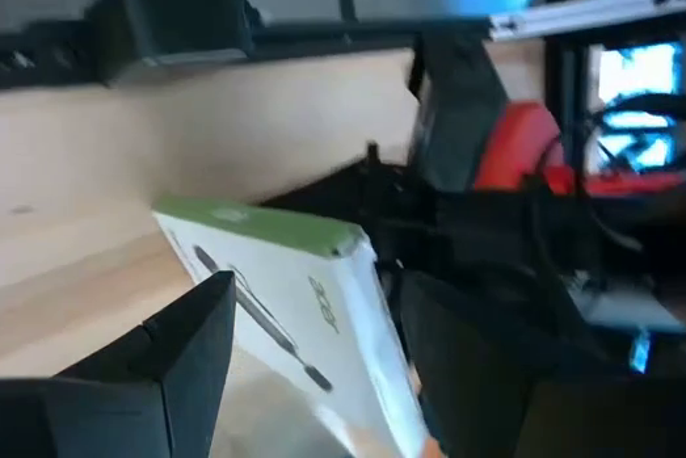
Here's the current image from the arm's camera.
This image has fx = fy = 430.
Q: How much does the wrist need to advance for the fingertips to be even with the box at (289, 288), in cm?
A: 2.2 centimetres
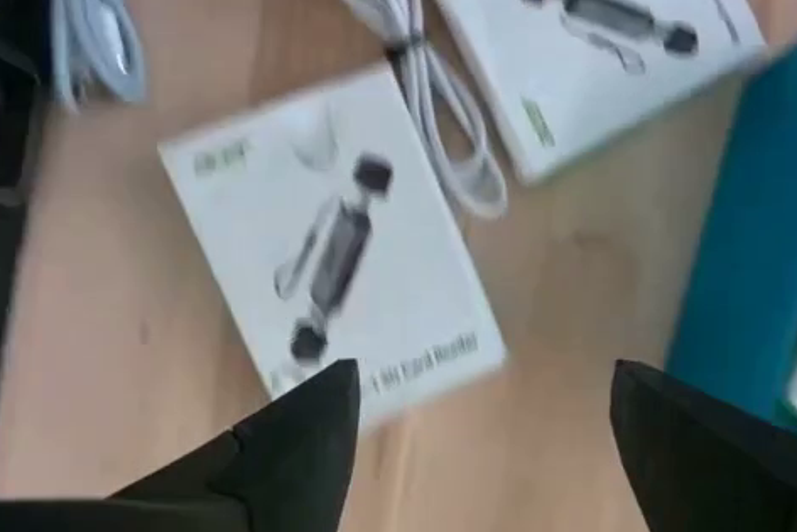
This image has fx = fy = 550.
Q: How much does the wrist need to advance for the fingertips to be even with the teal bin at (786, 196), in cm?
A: 9.9 centimetres
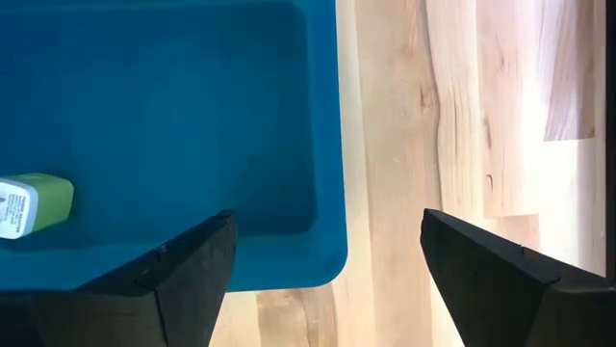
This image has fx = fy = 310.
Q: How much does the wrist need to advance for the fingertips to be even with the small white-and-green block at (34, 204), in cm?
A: 7.1 centimetres
